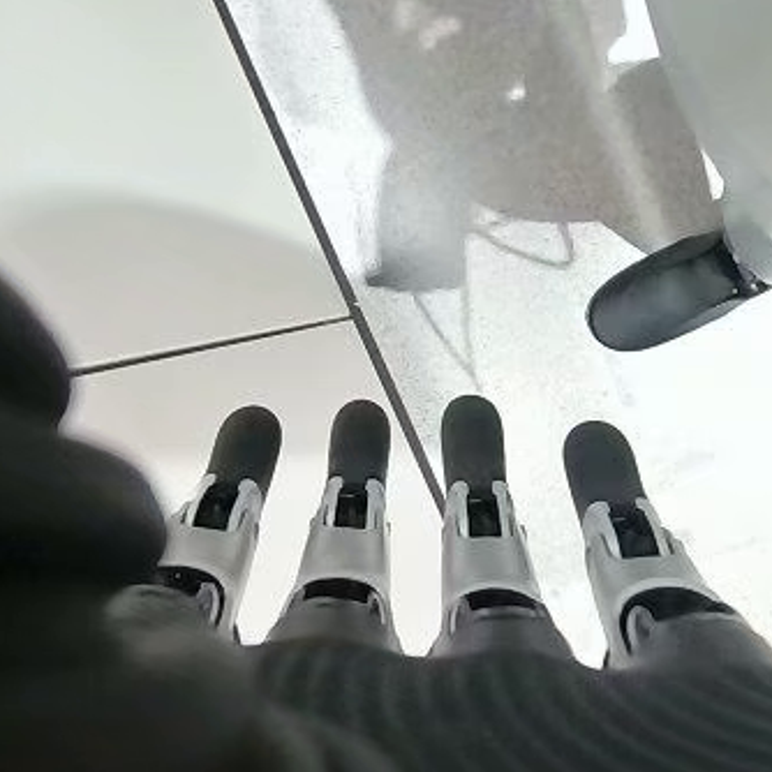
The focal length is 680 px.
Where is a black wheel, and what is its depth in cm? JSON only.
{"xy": [683, 285], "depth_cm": 49.5}
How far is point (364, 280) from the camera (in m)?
0.598
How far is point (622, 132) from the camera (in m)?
0.527
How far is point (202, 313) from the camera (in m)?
0.369
